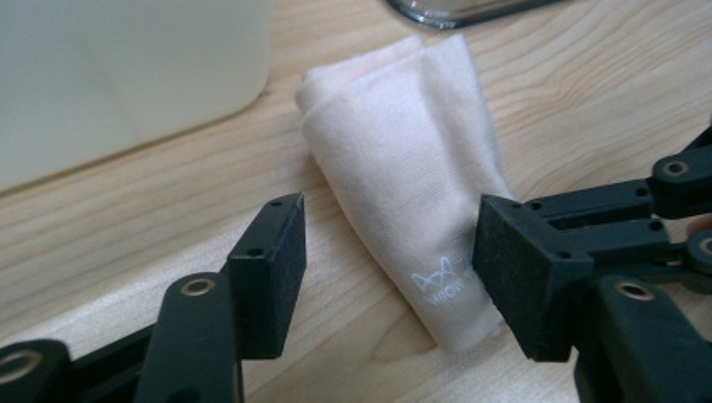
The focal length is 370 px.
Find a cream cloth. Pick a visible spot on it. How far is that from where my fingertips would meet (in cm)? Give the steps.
Where the fingertips would meet: at (387, 226), depth ≈ 11.4 cm
Cream cloth: at (398, 131), depth ≈ 10.4 cm
Forward = object depth - fingertip depth = 10.4 - 11.4 = -1.0 cm
Right of the fingertips ≈ 0.3 cm
Down from the fingertips ≈ -2.8 cm
Total distance = √(forward² + right² + down²) = √((-1.0)² + 0.3² + (-2.8)²) = 3.0 cm
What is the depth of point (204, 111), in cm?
12.7
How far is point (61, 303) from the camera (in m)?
0.101
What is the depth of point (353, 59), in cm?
11.0
